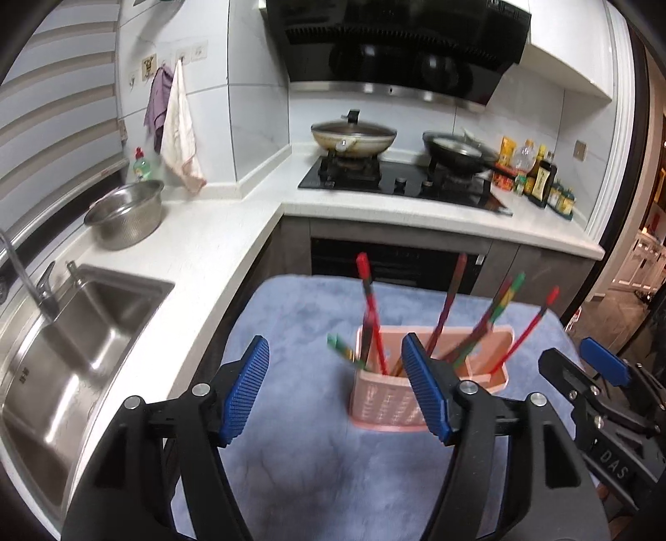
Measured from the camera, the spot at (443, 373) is 3.2 inches away.
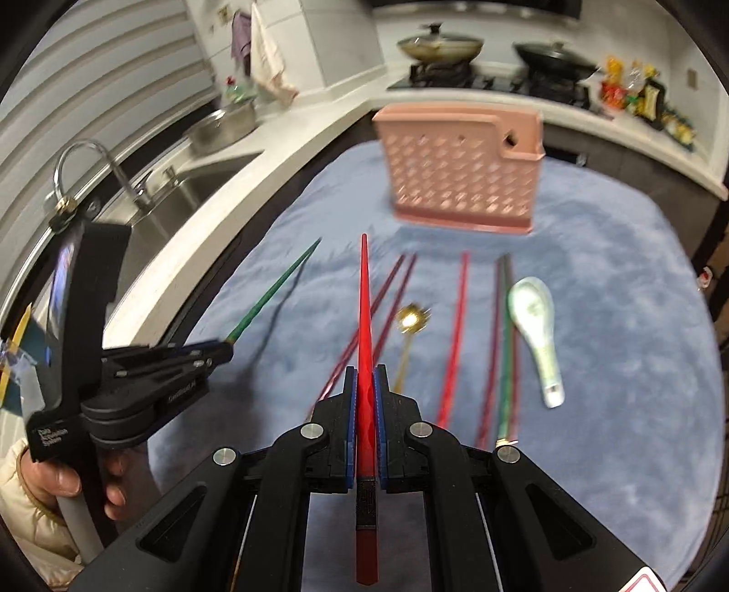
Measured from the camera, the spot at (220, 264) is 15.9 inches away.
